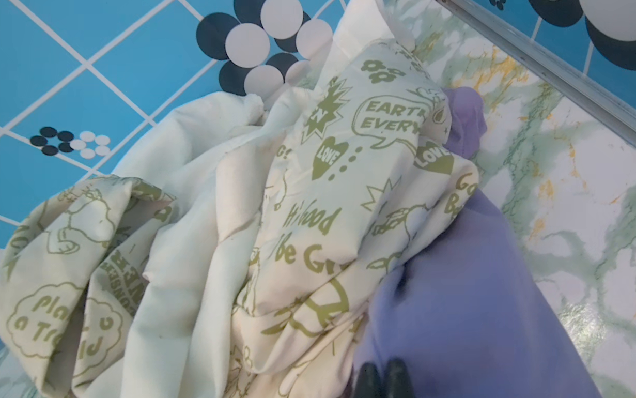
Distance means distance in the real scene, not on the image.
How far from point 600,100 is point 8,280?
1.662 feet

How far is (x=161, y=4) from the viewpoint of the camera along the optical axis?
0.39 meters

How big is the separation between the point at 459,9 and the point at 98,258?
46.6 centimetres

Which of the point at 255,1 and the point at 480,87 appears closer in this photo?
the point at 480,87

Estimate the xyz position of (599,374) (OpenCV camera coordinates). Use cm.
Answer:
(19.9, 11.8, 22.2)

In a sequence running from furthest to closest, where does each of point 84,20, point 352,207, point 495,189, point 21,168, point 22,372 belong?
point 22,372
point 21,168
point 84,20
point 495,189
point 352,207

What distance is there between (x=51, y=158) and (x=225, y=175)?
0.35 metres

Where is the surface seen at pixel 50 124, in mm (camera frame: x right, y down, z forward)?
(-289, -79, 433)

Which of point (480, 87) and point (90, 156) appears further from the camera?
point (90, 156)

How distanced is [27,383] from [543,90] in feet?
2.27

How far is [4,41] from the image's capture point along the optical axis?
1.199 ft

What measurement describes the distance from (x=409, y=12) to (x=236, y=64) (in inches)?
9.03

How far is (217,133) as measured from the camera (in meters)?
0.41

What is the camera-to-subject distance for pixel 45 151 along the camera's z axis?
17.74 inches

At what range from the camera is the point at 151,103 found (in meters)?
0.46

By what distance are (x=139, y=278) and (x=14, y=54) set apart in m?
0.27

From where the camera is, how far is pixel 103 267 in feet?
0.84

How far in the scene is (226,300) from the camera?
0.592 ft

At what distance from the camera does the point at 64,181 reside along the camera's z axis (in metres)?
0.49

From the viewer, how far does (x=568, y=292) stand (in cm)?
24.5

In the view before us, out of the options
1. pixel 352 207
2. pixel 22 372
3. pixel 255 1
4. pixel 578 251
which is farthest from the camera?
pixel 22 372

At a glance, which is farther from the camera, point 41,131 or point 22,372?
point 22,372

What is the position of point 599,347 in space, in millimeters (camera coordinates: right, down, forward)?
(204, 102, 226)
